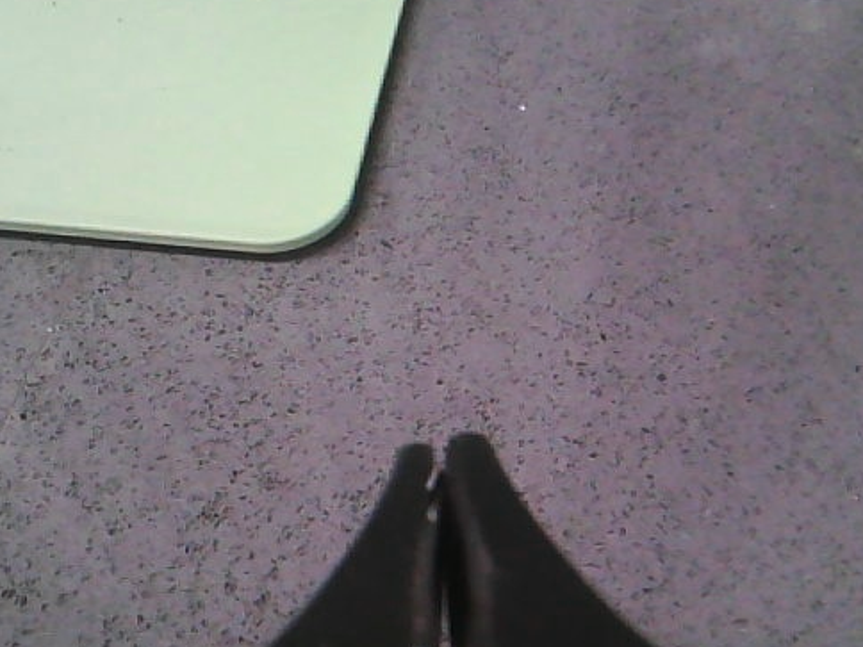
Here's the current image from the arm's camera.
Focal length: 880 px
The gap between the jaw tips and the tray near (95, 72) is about 398 mm.
